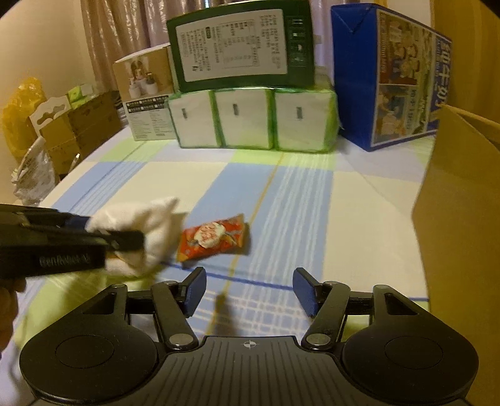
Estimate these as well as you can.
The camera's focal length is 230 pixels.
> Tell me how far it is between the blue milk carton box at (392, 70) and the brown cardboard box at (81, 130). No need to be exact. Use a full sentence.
Measured in 3D, the distance from the blue milk carton box at (392, 70) to the brown cardboard box at (81, 130) is 46 in.
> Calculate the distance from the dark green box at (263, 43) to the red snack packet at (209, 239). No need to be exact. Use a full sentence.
As the crow flies, the dark green box at (263, 43) to the red snack packet at (209, 239) is 10 in.
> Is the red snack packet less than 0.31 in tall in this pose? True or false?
false
